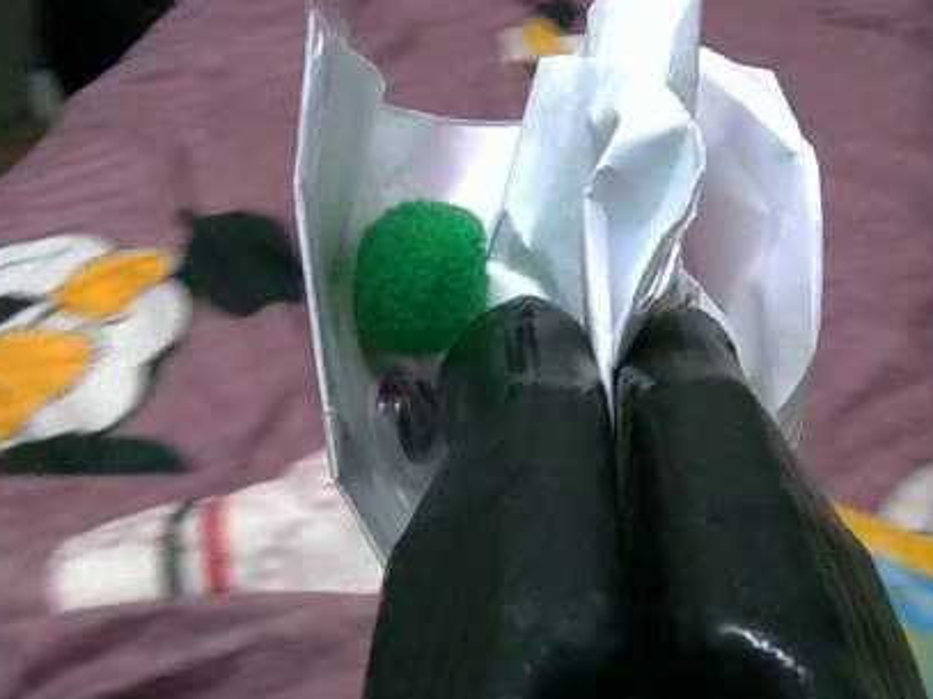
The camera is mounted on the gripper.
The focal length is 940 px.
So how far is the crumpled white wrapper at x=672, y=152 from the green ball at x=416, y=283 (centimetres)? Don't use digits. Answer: three centimetres
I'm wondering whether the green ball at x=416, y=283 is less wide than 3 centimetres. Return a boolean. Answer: true
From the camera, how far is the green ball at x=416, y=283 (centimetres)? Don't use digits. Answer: ten centimetres
